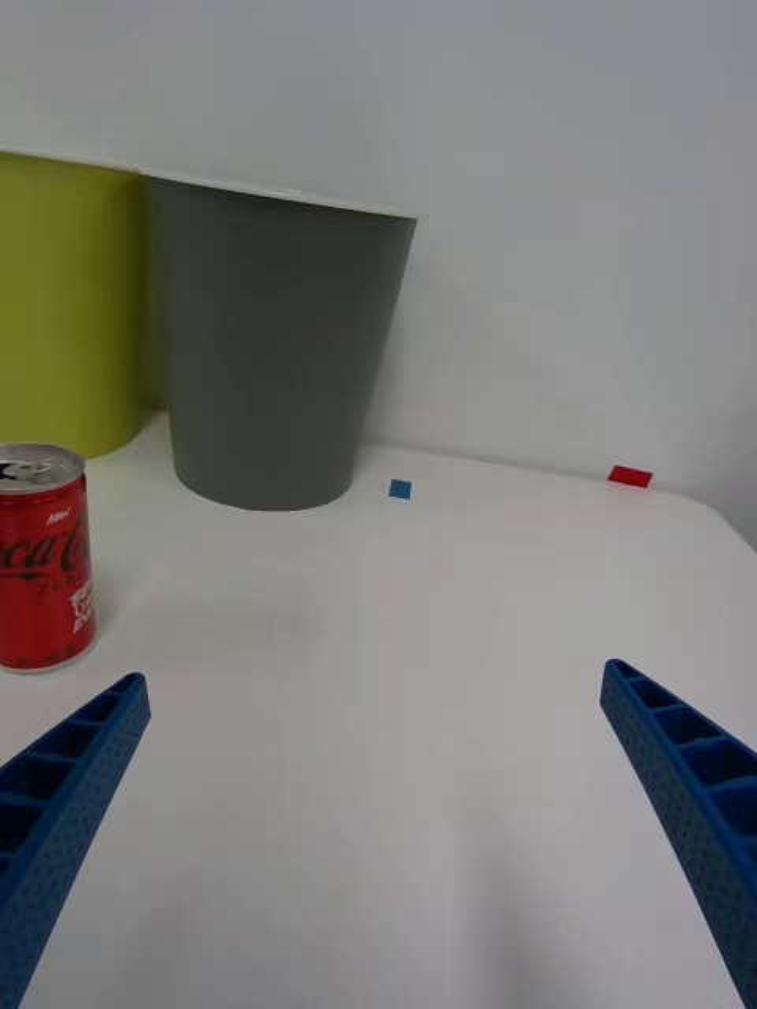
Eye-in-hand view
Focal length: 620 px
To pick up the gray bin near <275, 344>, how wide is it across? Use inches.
6.6 in
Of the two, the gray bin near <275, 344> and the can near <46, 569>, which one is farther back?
The gray bin
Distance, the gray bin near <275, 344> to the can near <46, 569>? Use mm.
217 mm
